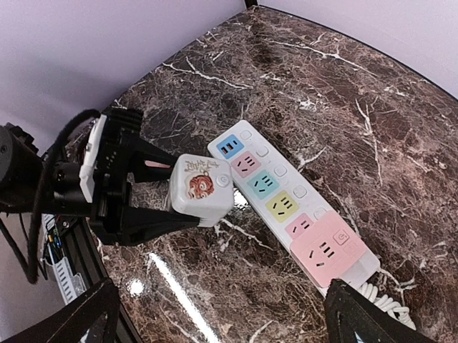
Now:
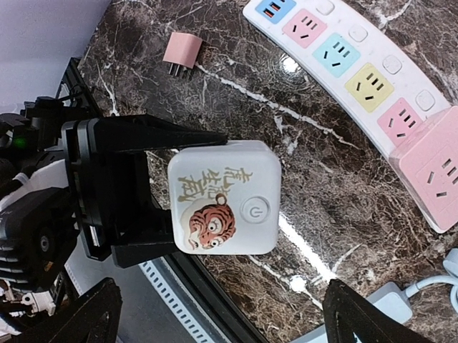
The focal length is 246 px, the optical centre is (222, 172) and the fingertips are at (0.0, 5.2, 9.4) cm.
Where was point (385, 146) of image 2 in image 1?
[288, 242]
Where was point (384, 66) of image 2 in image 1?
[294, 192]
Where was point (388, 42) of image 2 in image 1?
[300, 177]
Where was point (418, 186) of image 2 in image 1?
[303, 260]
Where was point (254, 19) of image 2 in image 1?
[214, 153]
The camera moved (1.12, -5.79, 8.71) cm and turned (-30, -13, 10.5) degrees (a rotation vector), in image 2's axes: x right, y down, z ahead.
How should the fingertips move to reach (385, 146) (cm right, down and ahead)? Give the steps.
In image 1: (288, 242)
Lens distortion: too large to triangulate
Depth ≈ 17.4 cm
Right of the camera ≈ 13.7 cm
Down from the camera ≈ -2.2 cm
Offset = (right, down, depth) - fingertips = (13.7, -2.2, 17.4) - (0.0, 5.2, 9.4) = (13.7, -7.4, 8.0) cm
Between the fingers? no
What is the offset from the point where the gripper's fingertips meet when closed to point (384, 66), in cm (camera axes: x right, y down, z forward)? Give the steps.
In image 1: (294, 192)
Lens distortion: too large to triangulate
Depth ≈ 16.5 cm
Right of the camera ≈ 13.9 cm
Down from the camera ≈ -9.1 cm
Offset = (right, down, depth) - fingertips = (13.9, -9.1, 16.5) - (0.0, 5.2, 9.4) = (13.9, -14.3, 7.1) cm
Between the fingers? no
